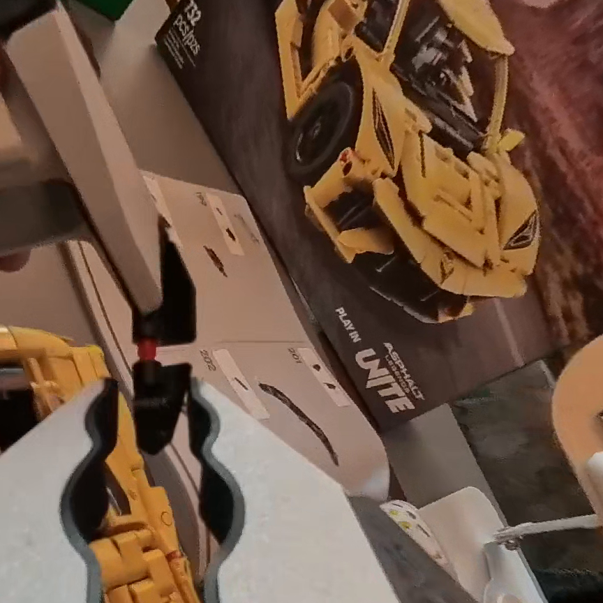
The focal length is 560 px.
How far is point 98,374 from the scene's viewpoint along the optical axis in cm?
21.3

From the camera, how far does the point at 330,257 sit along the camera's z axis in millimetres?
466

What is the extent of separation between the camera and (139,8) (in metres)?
0.55

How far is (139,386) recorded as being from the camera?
12.8 cm

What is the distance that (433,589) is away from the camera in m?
0.08

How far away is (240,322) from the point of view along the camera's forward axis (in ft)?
1.28

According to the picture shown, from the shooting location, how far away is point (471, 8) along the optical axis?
428mm
